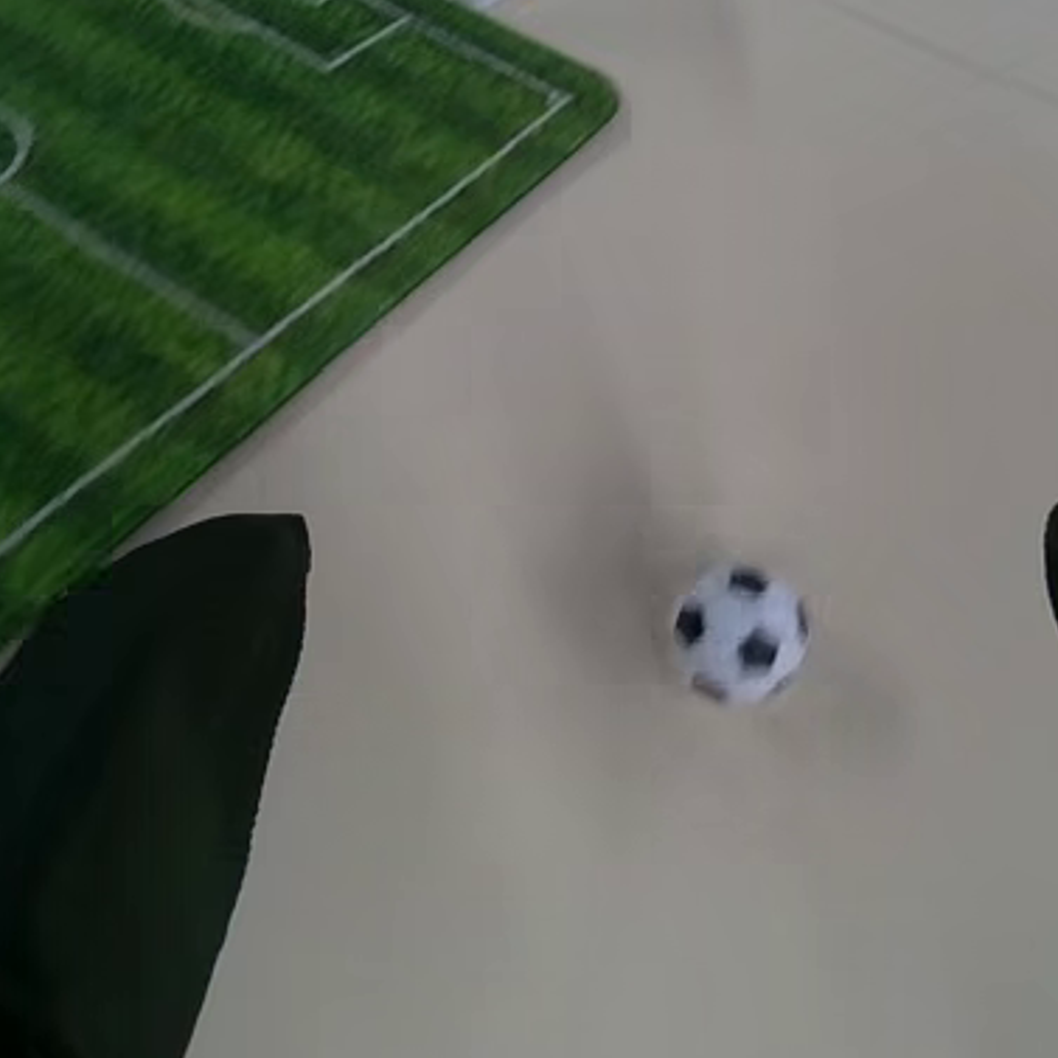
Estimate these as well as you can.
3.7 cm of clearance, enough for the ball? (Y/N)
Y

